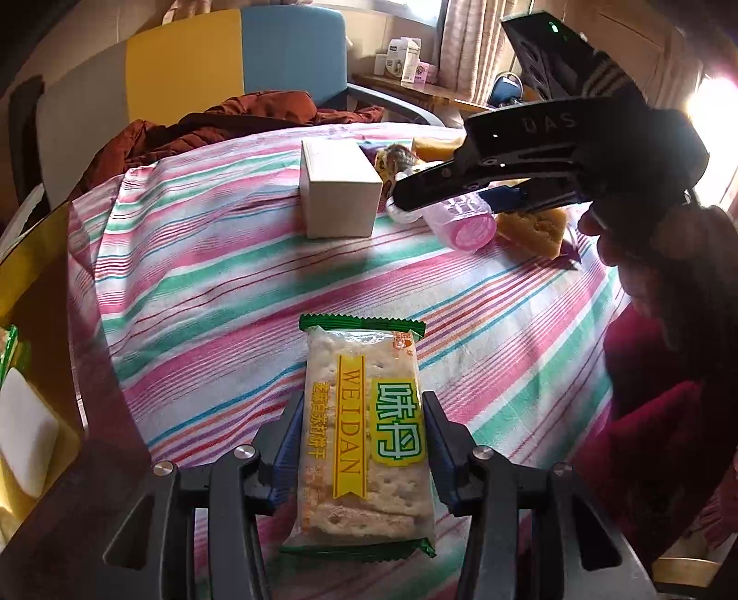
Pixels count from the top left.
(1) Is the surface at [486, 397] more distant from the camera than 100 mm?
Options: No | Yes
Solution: Yes
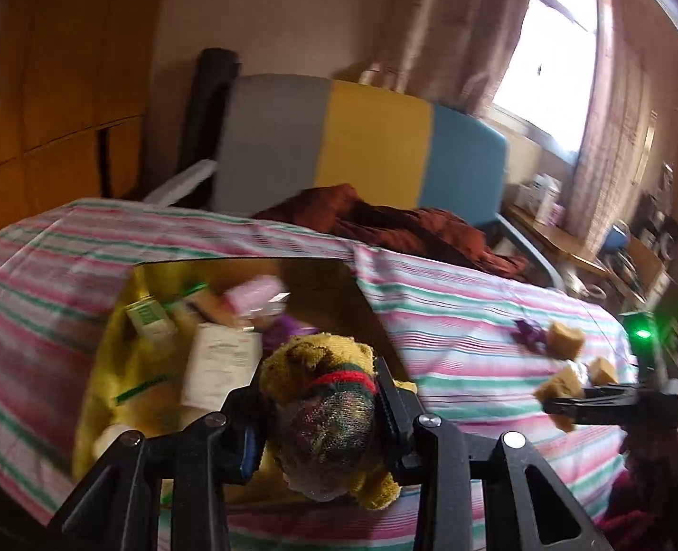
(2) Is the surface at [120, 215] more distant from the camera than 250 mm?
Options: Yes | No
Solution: Yes
